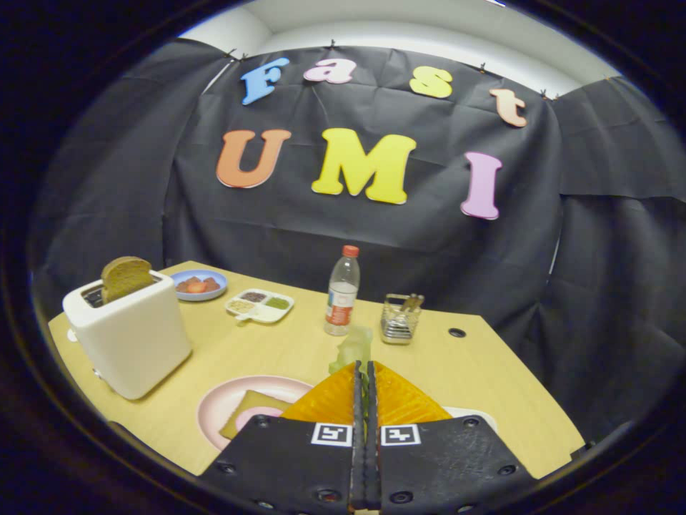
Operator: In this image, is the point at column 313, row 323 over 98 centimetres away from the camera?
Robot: nope
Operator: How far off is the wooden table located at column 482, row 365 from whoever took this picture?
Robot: about 41 centimetres
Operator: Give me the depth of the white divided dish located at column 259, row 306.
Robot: about 57 centimetres
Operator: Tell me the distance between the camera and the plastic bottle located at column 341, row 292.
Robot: about 49 centimetres
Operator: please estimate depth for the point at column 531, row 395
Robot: about 26 centimetres
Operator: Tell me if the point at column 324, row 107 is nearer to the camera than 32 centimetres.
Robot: nope
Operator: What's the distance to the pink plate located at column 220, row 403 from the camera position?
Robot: about 22 centimetres
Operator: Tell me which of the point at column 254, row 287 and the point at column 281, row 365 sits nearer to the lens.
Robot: the point at column 281, row 365
